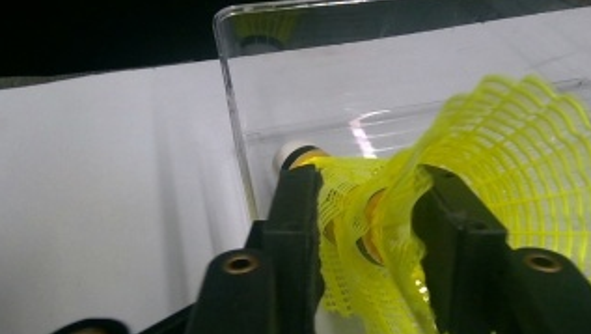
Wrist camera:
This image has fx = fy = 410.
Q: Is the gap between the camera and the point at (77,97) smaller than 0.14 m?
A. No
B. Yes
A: A
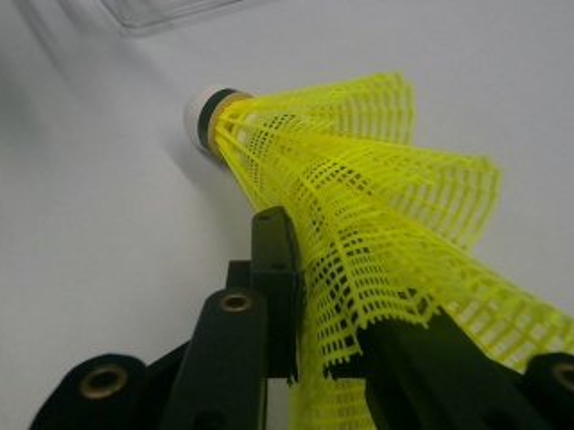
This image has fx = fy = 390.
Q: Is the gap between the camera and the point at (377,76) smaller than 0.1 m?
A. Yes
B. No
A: B
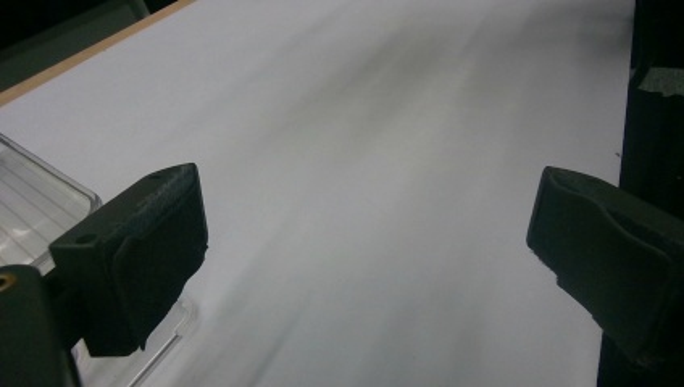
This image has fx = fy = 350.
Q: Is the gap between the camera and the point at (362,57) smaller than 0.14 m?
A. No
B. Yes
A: A
